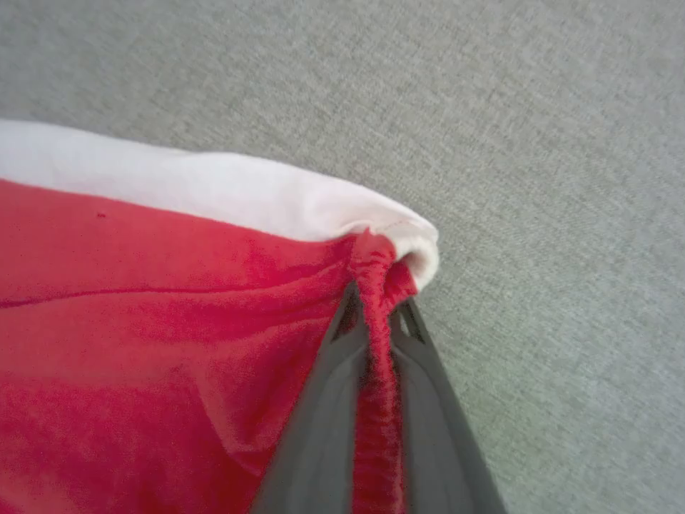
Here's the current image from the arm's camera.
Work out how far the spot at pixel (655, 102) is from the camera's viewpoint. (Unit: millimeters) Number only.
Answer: 106
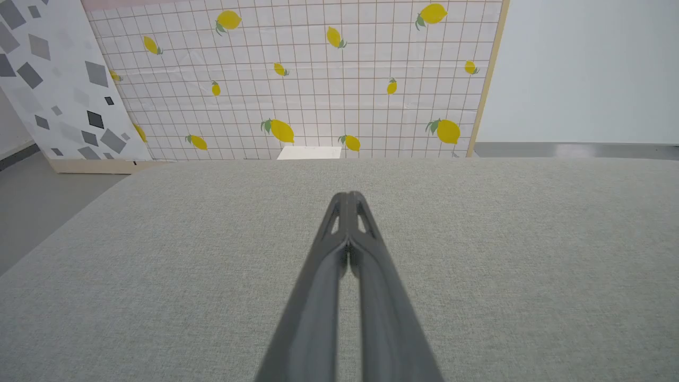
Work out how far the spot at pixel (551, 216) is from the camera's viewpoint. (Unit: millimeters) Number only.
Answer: 285
